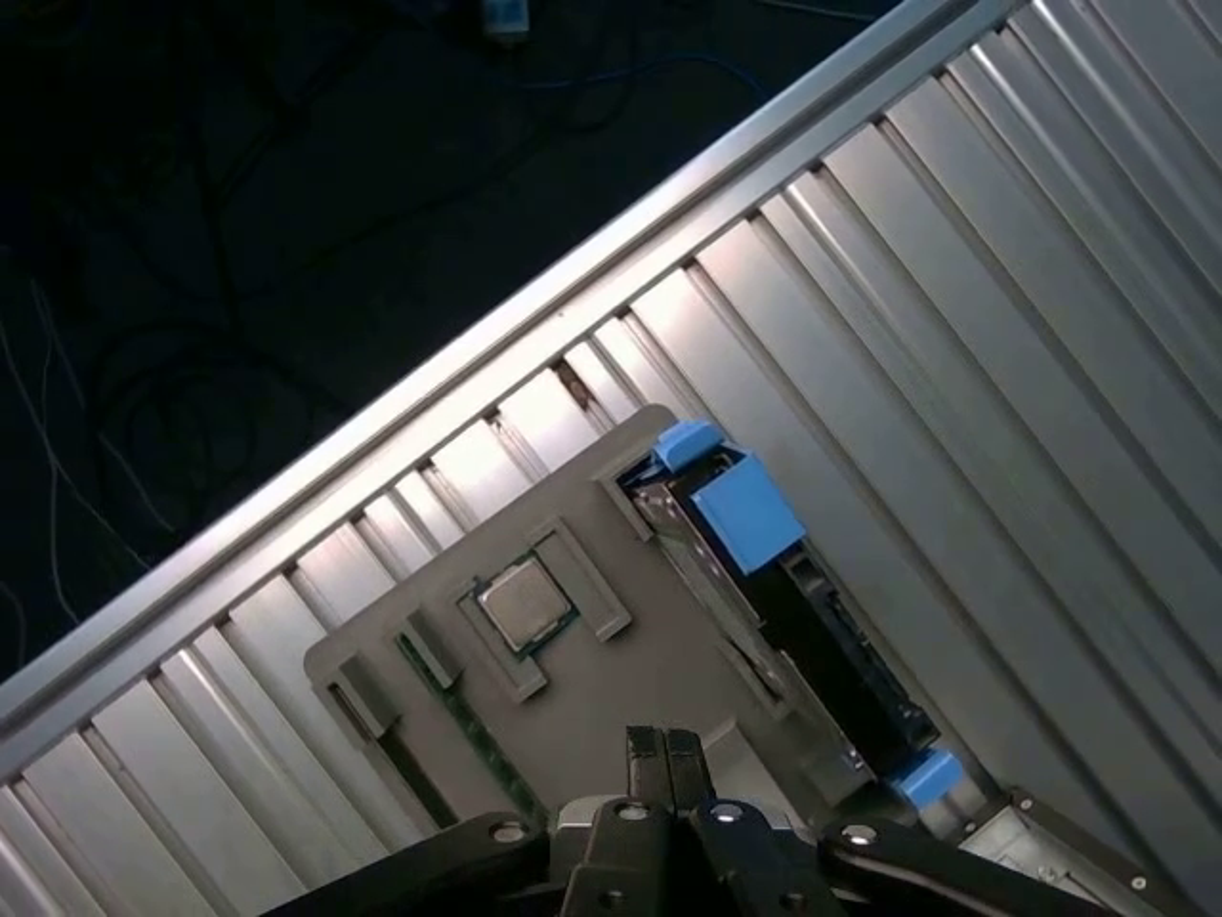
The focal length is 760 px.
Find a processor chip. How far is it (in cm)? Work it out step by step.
Pixel: (524, 602)
Edge pixels: (501, 573), (546, 633)
Apparent span = √((546 − 501)² + (633 − 573)²) = 75 px
Real span ≈ 3.4 cm
Depth = focal length × real span ÷ apparent span = 760 × 3.4 ÷ 75 = 34.5 cm
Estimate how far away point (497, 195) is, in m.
1.182
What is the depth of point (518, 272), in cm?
117.8
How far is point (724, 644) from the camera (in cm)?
34.1
